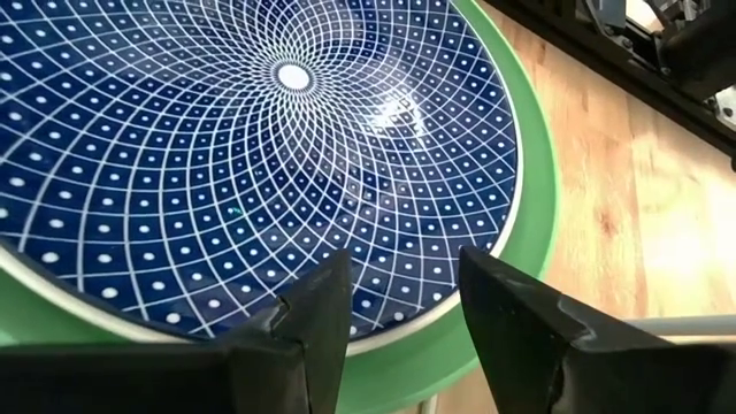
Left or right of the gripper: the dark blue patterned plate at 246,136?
Left

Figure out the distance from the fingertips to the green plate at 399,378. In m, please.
0.04 m

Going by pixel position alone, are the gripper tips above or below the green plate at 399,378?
Above

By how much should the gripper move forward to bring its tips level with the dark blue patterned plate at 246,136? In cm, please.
5 cm

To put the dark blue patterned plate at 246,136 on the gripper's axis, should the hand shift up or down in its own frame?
Up

